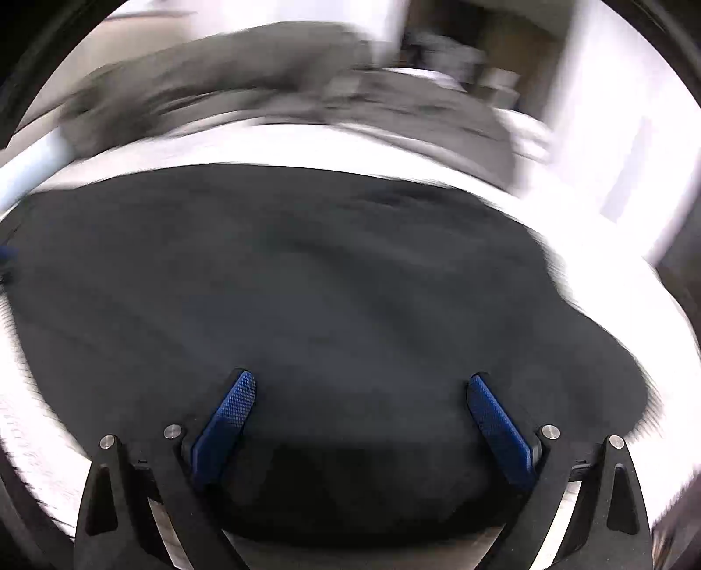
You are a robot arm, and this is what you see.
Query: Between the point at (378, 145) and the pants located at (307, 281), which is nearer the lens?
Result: The pants located at (307, 281).
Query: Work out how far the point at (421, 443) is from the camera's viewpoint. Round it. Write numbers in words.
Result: Four inches.
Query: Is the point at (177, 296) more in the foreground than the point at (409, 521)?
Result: No.
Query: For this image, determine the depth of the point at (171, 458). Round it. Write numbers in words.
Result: Two inches.
